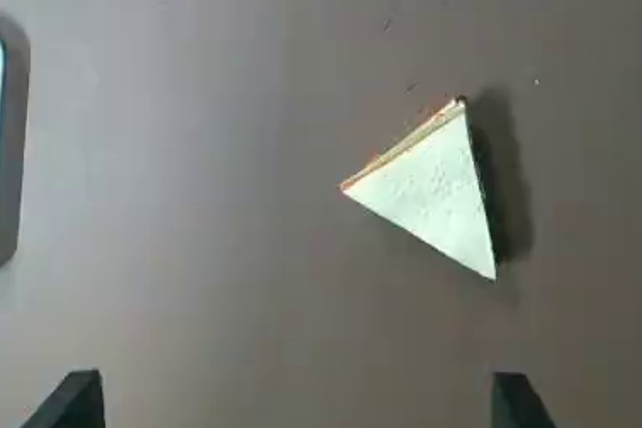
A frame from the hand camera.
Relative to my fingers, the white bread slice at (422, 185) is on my right.
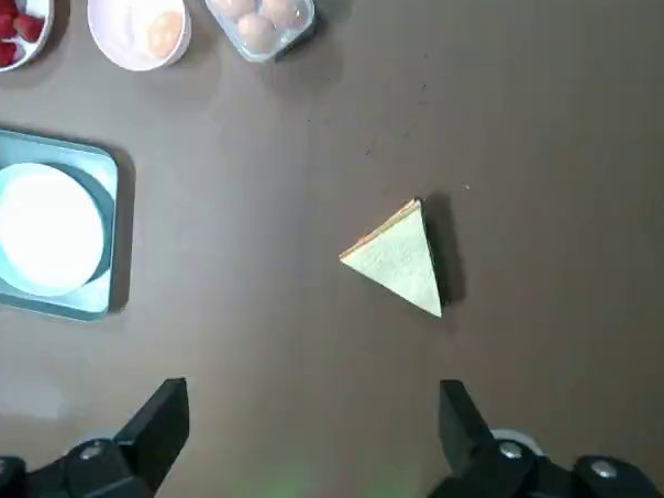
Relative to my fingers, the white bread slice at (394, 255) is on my right.
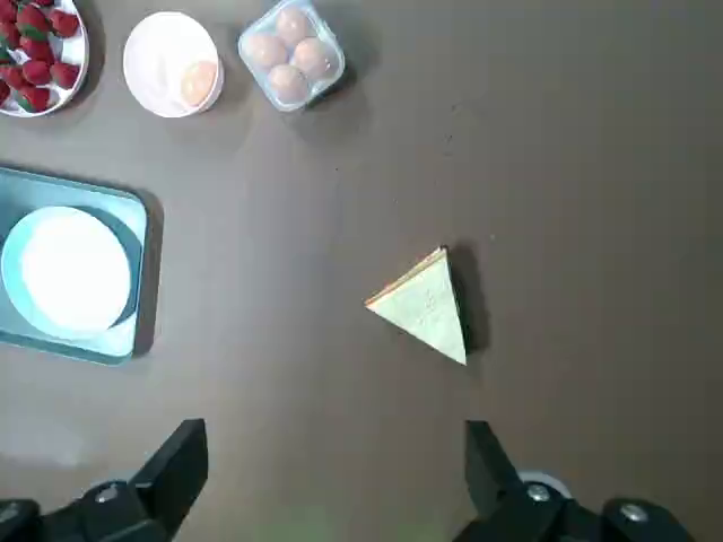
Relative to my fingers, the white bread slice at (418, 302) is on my right.
